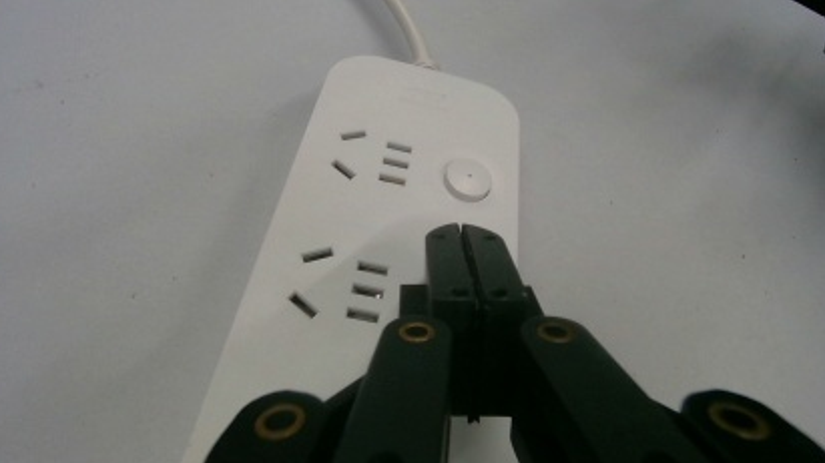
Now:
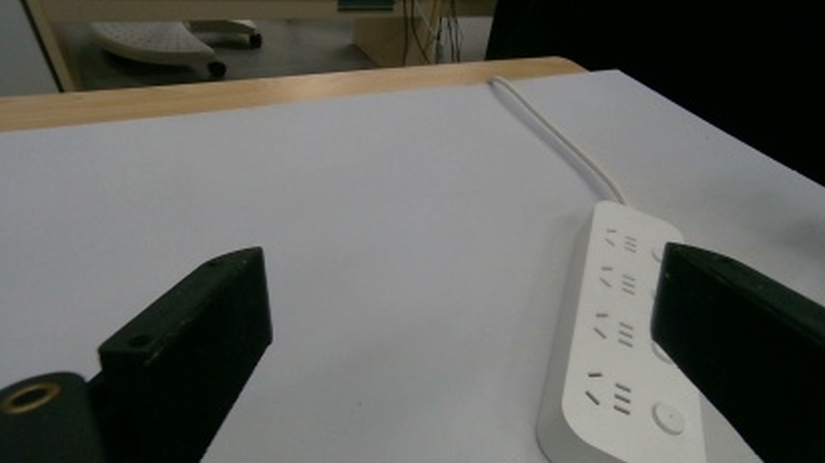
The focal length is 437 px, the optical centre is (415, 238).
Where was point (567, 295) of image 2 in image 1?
hidden
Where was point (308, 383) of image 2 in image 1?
out of view
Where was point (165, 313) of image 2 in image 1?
on the gripper
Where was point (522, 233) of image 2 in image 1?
[192, 159]
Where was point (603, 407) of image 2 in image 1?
moved
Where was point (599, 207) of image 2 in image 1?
[334, 75]
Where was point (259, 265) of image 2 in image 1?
on the gripper
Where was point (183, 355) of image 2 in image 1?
on the gripper
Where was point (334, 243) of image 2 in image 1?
out of view
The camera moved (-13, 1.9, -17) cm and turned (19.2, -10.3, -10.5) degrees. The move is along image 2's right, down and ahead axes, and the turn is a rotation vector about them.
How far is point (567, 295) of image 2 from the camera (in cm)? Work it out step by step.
Same point in image 1: hidden, so can't triangulate
Depth ≈ 28.2 cm
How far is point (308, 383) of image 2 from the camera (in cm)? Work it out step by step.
Same point in image 1: out of view, so can't triangulate
Depth ≈ 22.0 cm
